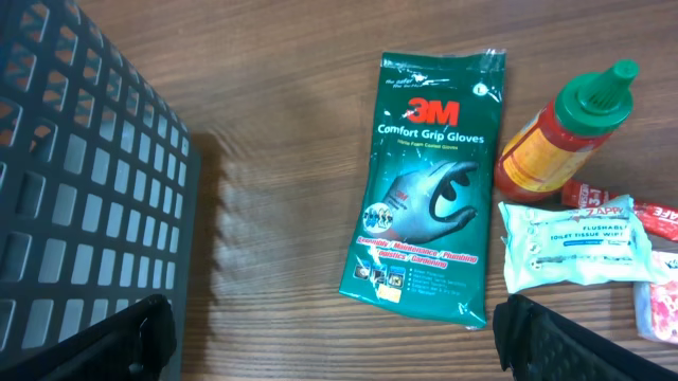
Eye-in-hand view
Query: For alignment with the green ribbed lid, how should the TCP move across and up or down in its own frame?
A) 0.157 metres right; 0.030 metres up
B) 0.157 metres right; 0.030 metres down
C) 0.157 metres left; 0.030 metres up
D) 0.157 metres left; 0.030 metres down
Result: A
Query: Say how far the tool tip is from the white packet located at <585, 247>.
A) 0.294 metres
B) 0.636 metres
Result: A
Query: Which side would I find the bottle on relative to my fingers, left or right?
A) left
B) right
Result: B
